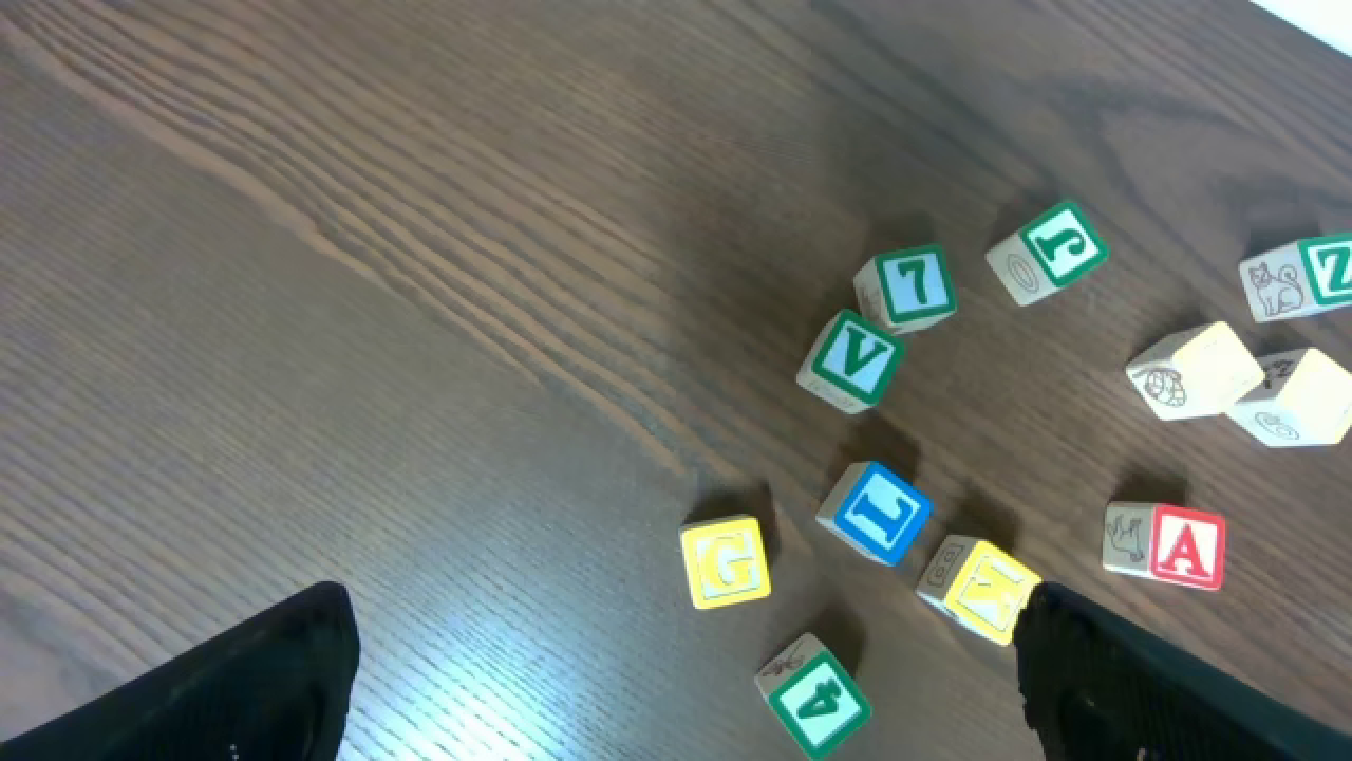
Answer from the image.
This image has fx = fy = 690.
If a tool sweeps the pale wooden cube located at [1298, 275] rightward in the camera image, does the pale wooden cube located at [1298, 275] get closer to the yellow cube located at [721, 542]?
no

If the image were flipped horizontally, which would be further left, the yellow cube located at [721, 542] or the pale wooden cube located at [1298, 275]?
the pale wooden cube

